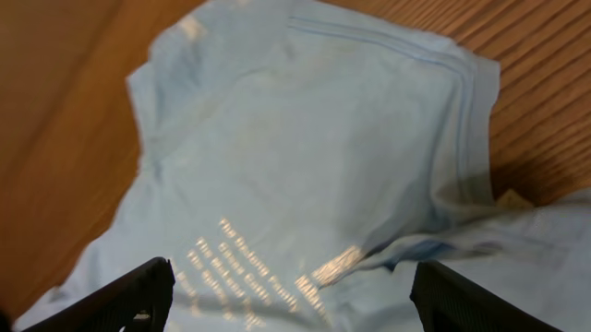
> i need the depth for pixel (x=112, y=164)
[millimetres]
356
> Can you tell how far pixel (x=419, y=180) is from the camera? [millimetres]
219
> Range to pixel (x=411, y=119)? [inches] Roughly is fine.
9
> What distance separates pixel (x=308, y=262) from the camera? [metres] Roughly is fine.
0.26
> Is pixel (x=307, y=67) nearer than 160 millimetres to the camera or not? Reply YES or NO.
NO.
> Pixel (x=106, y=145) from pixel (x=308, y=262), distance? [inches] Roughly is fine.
11
